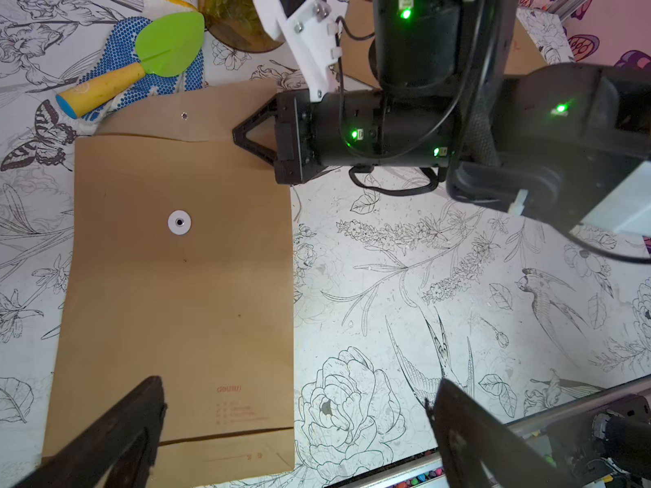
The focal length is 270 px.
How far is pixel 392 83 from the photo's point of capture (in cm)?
16.8

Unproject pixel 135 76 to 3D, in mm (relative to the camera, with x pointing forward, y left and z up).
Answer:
(322, 240, 199)

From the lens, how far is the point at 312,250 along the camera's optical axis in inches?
14.44

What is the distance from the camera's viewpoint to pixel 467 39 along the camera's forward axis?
14.4cm

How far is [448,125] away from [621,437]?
0.516 metres

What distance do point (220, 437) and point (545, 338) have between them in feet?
1.594

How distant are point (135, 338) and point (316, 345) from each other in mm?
204

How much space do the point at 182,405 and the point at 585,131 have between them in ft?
1.259

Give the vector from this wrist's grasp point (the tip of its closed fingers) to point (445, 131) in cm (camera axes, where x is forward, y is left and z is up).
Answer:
(9.0, -8.6, 11.8)

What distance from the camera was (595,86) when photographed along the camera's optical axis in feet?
0.551

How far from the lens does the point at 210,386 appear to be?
0.293 meters

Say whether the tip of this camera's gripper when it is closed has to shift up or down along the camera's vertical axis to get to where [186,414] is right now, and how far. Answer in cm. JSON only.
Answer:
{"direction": "down", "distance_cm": 12.0}

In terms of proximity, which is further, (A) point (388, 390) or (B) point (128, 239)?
(A) point (388, 390)

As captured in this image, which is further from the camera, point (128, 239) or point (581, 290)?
point (581, 290)

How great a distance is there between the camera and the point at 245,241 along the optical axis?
334 millimetres

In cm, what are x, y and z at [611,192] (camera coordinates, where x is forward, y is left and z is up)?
(15.5, -14.5, 2.5)

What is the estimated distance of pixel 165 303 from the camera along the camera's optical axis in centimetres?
29.3

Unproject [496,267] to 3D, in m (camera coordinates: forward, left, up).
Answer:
(0.461, -0.267, -0.034)

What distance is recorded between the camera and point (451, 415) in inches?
3.47

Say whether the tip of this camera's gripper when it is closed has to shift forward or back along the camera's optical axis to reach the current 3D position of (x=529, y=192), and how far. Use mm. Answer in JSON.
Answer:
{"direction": "forward", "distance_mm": 72}

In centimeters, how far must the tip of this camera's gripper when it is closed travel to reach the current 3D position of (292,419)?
26.0

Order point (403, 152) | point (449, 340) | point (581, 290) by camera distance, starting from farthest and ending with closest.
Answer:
point (581, 290) → point (449, 340) → point (403, 152)

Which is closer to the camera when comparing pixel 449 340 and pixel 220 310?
pixel 220 310

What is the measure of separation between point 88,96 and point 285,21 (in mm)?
254

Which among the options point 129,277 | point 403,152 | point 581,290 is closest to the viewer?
point 403,152

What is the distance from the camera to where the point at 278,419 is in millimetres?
309

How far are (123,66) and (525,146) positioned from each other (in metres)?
0.437
